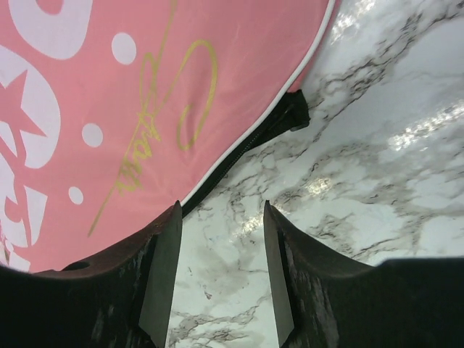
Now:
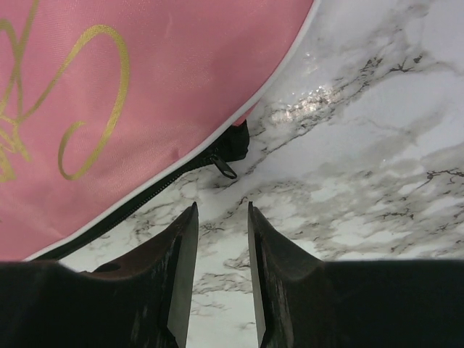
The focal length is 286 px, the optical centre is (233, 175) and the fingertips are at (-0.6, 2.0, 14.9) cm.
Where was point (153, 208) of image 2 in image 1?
[242, 180]
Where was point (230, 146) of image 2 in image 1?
[293, 115]
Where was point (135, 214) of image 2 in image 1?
[229, 187]
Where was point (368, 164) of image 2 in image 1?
[433, 117]
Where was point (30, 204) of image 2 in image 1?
[159, 175]
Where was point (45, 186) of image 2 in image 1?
[168, 160]
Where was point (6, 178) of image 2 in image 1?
[146, 156]
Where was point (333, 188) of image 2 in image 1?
[401, 146]
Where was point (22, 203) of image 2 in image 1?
[155, 174]
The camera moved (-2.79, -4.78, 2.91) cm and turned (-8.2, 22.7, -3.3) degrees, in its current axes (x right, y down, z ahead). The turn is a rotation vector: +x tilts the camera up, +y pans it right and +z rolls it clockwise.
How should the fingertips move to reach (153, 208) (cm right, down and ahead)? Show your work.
Same point in image 1: (242, 180)
Lens distortion: small
Without the rotation = (242, 180) rotated by (8.2, -22.7, 3.3) degrees = (124, 134)
Disparity in y = 134 - 208 = -74 px
Pixels from centre = 134 - 175 = -41 px
Depth = (focal length * move down - pixels from centre * move ahead) / disparity = (286 * (-4.78) - (-41) * 2.91) / (-74) = (-1367.08 - (-119.31)) / (-74) = -1247.77 / (-74) = 16.9 cm
Right of the camera = (x - centre x) * depth / focal length = (153 - 233) * 16.9 / 286 = -4.7 cm
Down from the camera = (y - centre y) * depth / focal length = (208 - 175) * 16.9 / 286 = 1.9 cm
Offset = (right, down, depth) - fingertips = (-4.7, 1.9, 16.9) - (-0.6, 2.0, 14.9) = (-4.1, -0.1, 2.0) cm
Is that point where the fingertips would close? maybe
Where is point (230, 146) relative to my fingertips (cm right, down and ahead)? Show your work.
Same point in image 1: (293, 115)
Lens distortion: small
Without the rotation = (293, 115) rotated by (8.2, -22.7, 3.3) degrees = (183, 71)
Disparity in y = 71 - 146 = -75 px
Pixels from centre = 71 - 175 = -104 px
Depth = (focal length * move down - pixels from centre * move ahead) / disparity = (286 * (-4.78) - (-104) * 2.91) / (-75) = (-1367.08 - (-302.64)) / (-75) = -1064.44 / (-75) = 14.2 cm
Right of the camera = (x - centre x) * depth / focal length = (230 - 233) * 14.2 / 286 = -0.1 cm
Down from the camera = (y - centre y) * depth / focal length = (146 - 175) * 14.2 / 286 = -1.4 cm
Offset = (right, down, depth) - fingertips = (-0.1, -1.4, 14.2) - (-0.6, 2.0, 14.9) = (0.5, -3.4, -0.7) cm
Is that point where the fingertips would close? no
